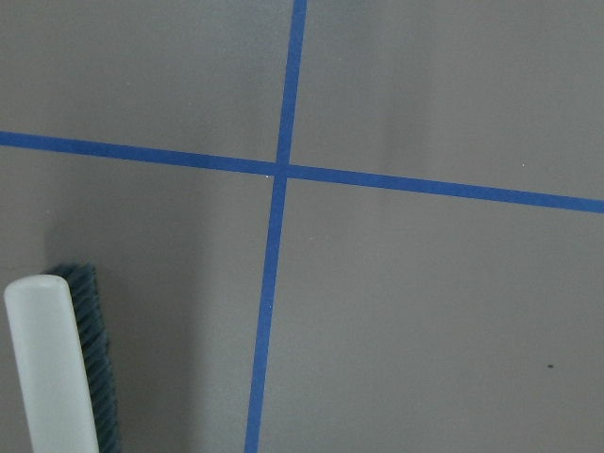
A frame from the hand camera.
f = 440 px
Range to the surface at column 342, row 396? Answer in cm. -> 33.0
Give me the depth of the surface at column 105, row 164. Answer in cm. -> 30.8
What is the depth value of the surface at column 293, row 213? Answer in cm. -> 32.2
